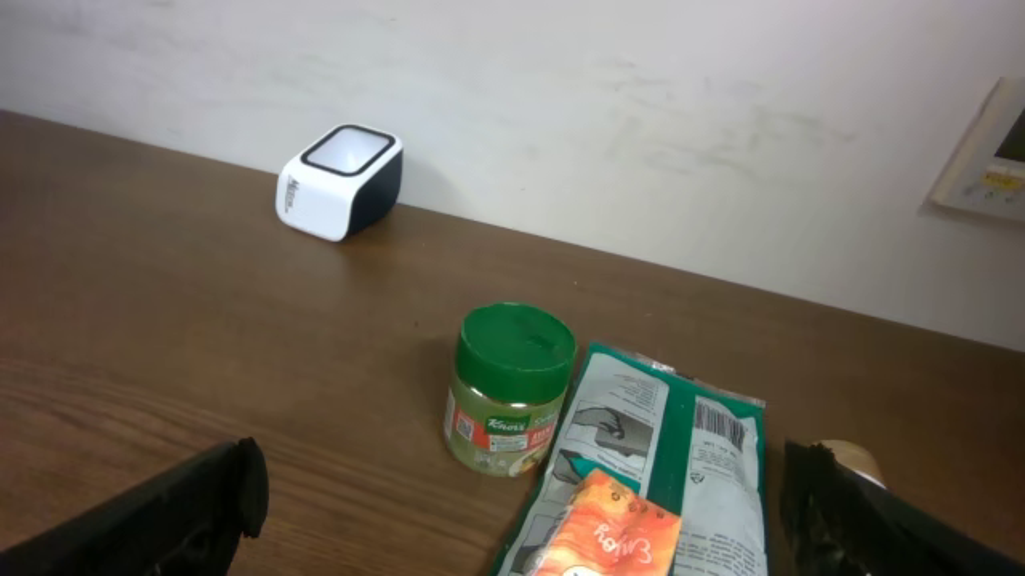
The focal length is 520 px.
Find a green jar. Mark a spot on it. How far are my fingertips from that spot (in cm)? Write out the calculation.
Where the fingertips would meet: at (506, 476), depth ≈ 9.5 cm
Green jar: at (518, 344), depth ≈ 27.7 cm
Ahead = object depth − fingertip depth = 27.7 − 9.5 = 18.2 cm
Right of the fingertips ≈ 0.6 cm
Down from the fingertips ≈ -0.4 cm
Straight-line distance = √(ahead² + right² + down²) = √(18.2² + 0.6² + (-0.4)²) = 18.2 cm
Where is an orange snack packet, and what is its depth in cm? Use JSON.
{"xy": [617, 533], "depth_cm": 23.9}
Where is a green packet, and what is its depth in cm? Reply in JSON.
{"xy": [660, 429], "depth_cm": 33.9}
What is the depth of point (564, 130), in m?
0.570
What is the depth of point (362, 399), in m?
0.341
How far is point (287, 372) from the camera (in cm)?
35.1
